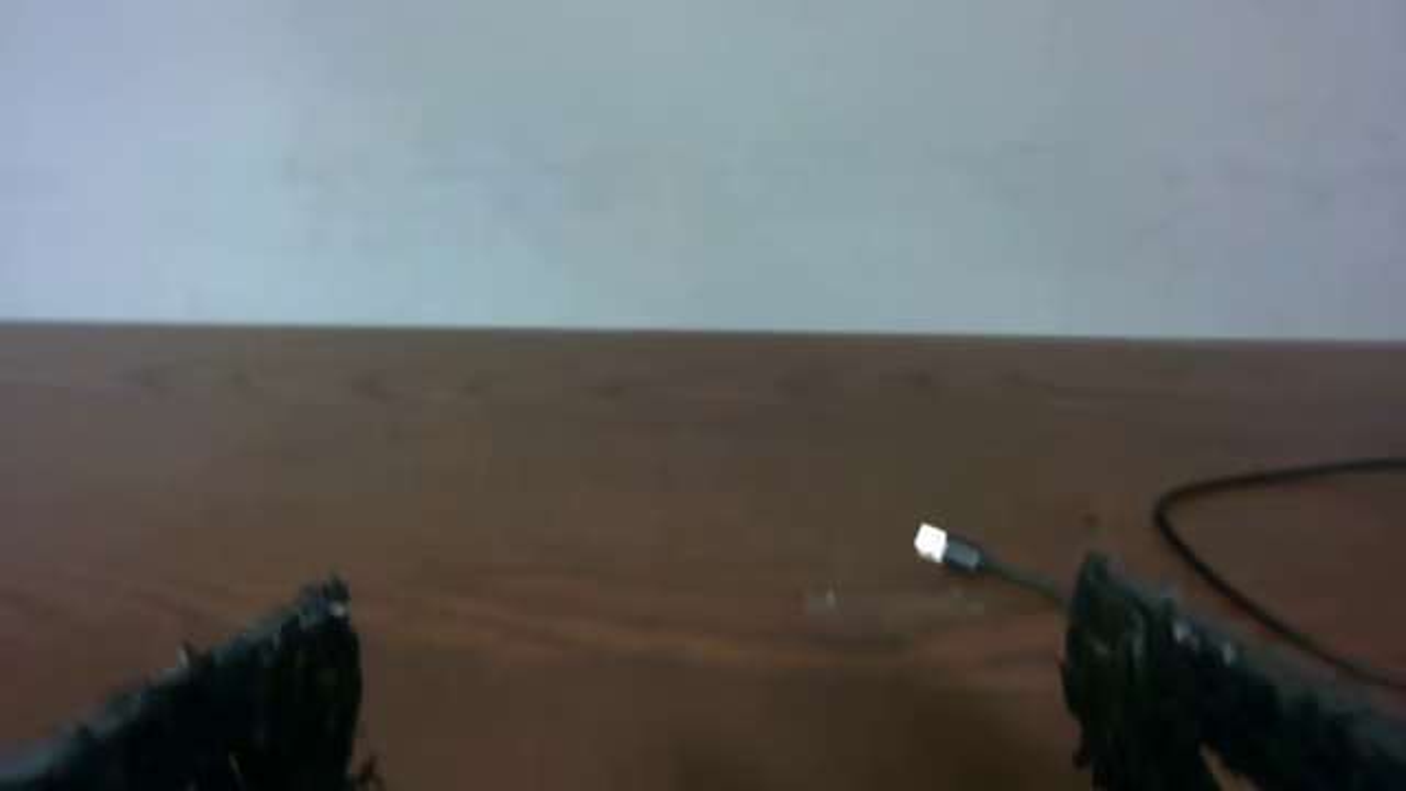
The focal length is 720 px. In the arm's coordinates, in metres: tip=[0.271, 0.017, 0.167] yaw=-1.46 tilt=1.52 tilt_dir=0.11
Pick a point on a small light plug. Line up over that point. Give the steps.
Small light plug: pixel (936, 541)
Where the gripper would land: below the image
Error right in the image ≈ 0.113 m
Error up in the image ≈ 0.220 m
Image right, in the arm's axes = (cos(yaw), sin(yaw)) = (cos(-1.46), sin(-1.46)) = (0.111, -0.994)
Image up, in the arm's axes = (-sin(yaw), cos(yaw)) = (0.994, 0.111)
Move = error right × image right + error up × image up = 0.113 × (0.111, -0.994) + 0.220 × (0.994, 0.111) = (0.231, -0.088) m
Target = tip + move = (0.271, 0.017) + (0.231, -0.088) = (0.502, -0.071) m
Length of the move = √(0.231² + (-0.088)²) = 0.247 m
Lined up before the move (within 0.02 m)? 0.247 ≥ 0.02, so no
